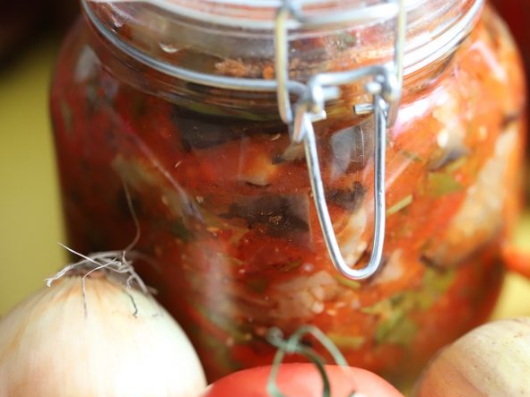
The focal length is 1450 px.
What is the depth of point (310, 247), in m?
0.424
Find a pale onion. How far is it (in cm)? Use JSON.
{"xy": [81, 383], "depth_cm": 40.2}
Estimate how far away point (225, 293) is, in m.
0.437
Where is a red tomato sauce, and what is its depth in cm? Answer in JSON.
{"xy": [270, 215], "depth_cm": 41.8}
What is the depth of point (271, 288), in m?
0.433
